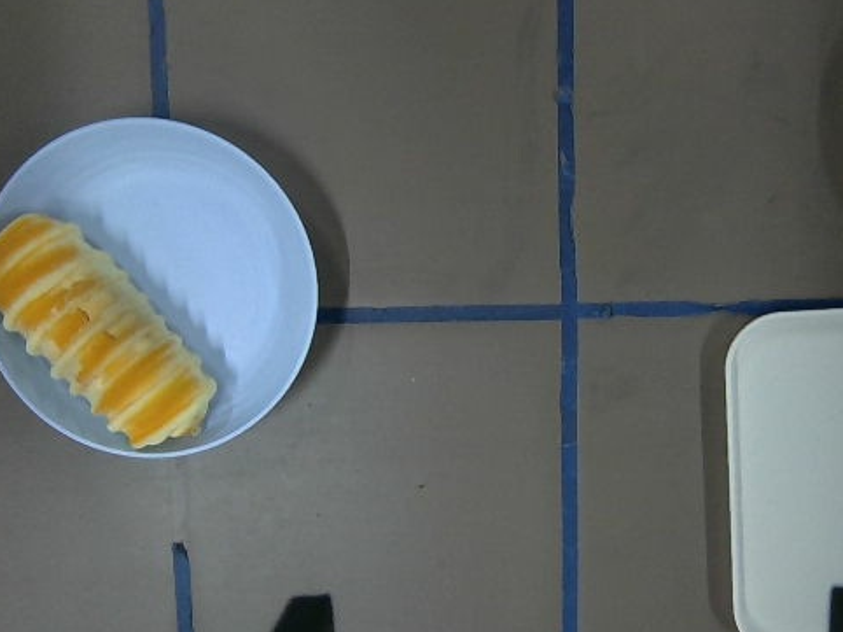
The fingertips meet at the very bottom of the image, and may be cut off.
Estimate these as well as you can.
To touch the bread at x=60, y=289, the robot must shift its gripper 27.0 cm left, 4.5 cm up and 30.1 cm forward.
